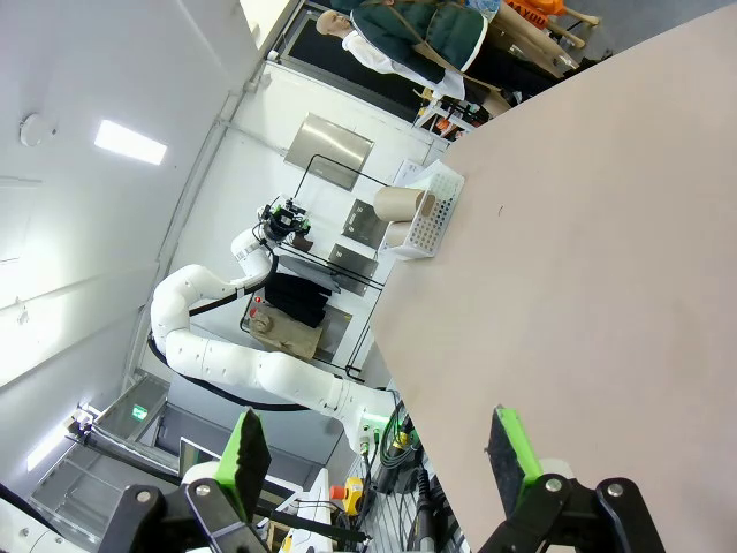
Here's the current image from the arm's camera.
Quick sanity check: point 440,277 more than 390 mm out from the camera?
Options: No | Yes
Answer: Yes
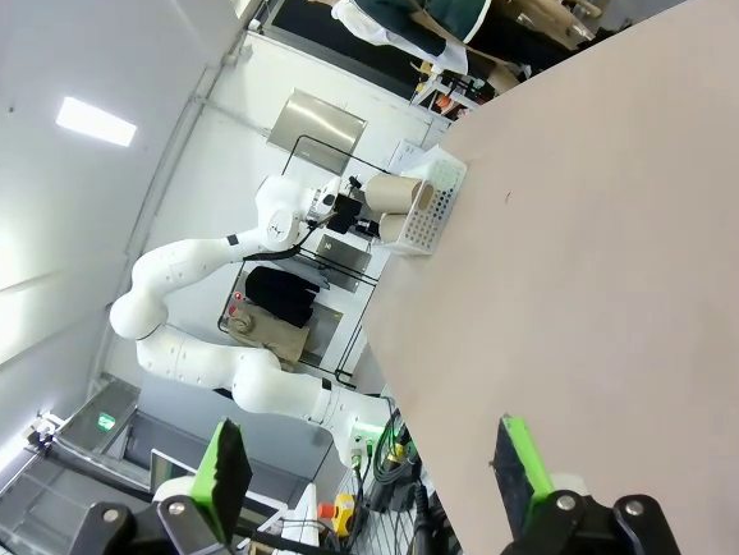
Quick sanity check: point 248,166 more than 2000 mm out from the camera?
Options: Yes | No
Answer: Yes
